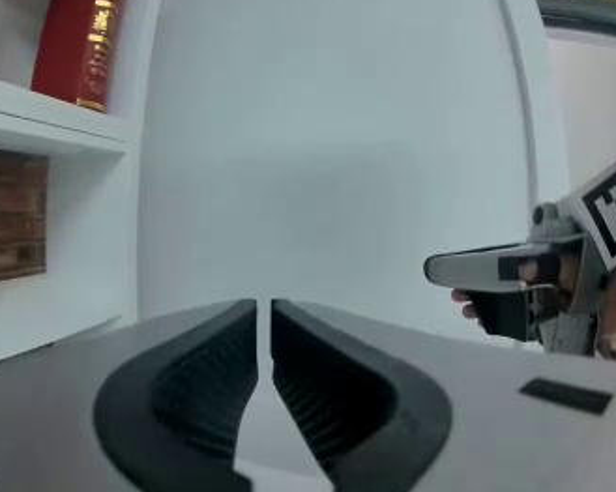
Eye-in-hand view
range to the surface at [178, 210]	72 cm.
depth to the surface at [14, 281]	35 cm.
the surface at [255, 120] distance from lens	64 cm.
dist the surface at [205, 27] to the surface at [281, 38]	25 cm.
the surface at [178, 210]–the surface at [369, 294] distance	54 cm.
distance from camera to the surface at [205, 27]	61 cm.
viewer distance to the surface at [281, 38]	59 cm.
